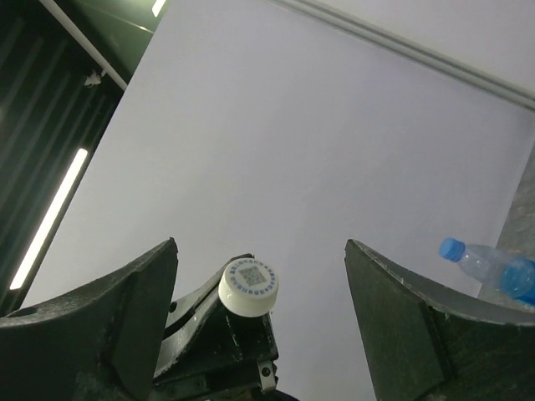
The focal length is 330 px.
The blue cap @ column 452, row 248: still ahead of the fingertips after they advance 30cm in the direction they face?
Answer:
No
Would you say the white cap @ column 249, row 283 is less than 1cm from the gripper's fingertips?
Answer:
No
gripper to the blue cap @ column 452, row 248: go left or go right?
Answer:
Right
